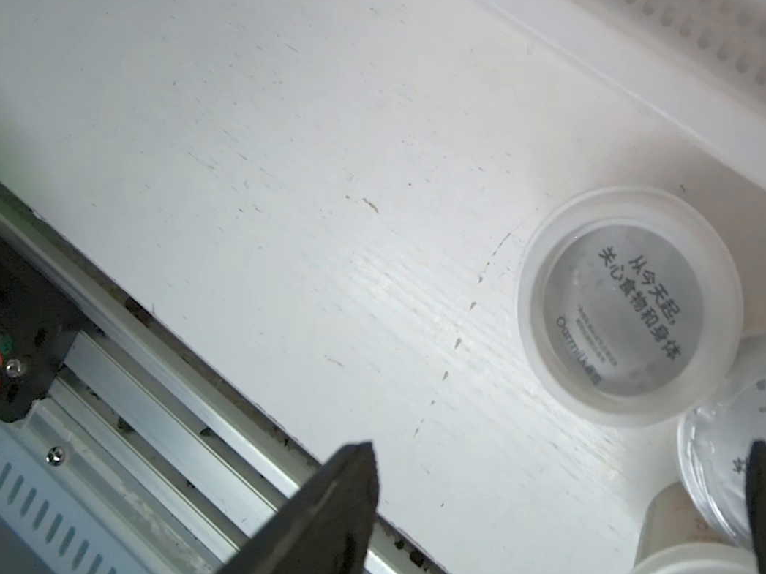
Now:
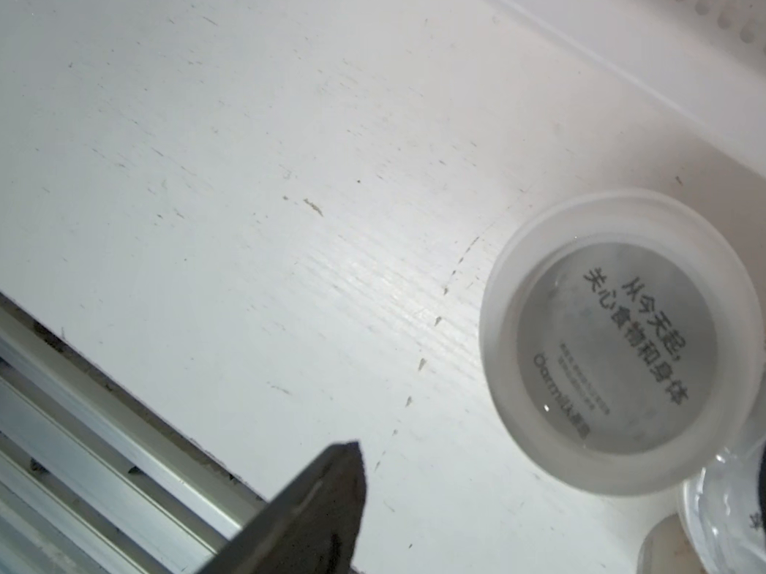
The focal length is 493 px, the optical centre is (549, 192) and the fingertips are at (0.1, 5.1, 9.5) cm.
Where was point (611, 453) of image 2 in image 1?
[618, 395]
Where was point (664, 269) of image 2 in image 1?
[663, 248]
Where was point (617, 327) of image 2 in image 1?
[624, 295]
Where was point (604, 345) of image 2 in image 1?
[614, 309]
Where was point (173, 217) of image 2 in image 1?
[252, 211]
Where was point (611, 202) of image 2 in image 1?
[621, 194]
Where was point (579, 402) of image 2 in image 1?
[592, 355]
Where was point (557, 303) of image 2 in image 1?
[576, 275]
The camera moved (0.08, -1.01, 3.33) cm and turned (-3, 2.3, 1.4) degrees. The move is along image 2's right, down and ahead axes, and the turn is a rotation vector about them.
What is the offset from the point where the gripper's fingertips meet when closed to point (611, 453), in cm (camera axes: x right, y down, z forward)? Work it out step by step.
In image 1: (618, 395)
Lens distortion: small
Corrected for the turn = (618, 395) rotated by (3, -2.3, -1.4) degrees = (601, 363)
Shift in y = 363 − 453 = -90 px
Pixels from centre = 363 − 192 = 171 px
Depth = (focal length × move down − pixels from centre × move ahead) ÷ shift = (493 × (-1.01) − 171 × 3.33) ÷ (-90) = (-497.93 − 569.43) ÷ (-90) = -1067.36 ÷ (-90) = 11.9 cm
Right of the camera ≈ 1.5 cm
Down from the camera ≈ 5.9 cm
Offset = (right, down, depth) − fingertips = (1.5, 5.9, 11.9) − (0.1, 5.1, 9.5) = (1.4, 0.8, 2.4) cm
Between the fingers? no
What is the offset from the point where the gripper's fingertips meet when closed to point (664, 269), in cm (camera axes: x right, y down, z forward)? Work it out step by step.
In image 1: (663, 248)
Lens distortion: small
Corrected for the turn = (663, 248) rotated by (3, -2.3, -1.4) degrees = (643, 219)
Shift in y = 219 − 269 = -50 px
Pixels from centre = 219 − 192 = 27 px
Depth = (focal length × move down − pixels from centre × move ahead) ÷ shift = (493 × (-1.01) − 27 × 3.33) ÷ (-50) = (-497.93 − 89.91) ÷ (-50) = -587.84 ÷ (-50) = 11.8 cm
Right of the camera ≈ 2.7 cm
Down from the camera ≈ 1.7 cm
Offset = (right, down, depth) − fingertips = (2.7, 1.7, 11.8) − (0.1, 5.1, 9.5) = (2.6, -3.4, 2.3) cm
Between the fingers? no
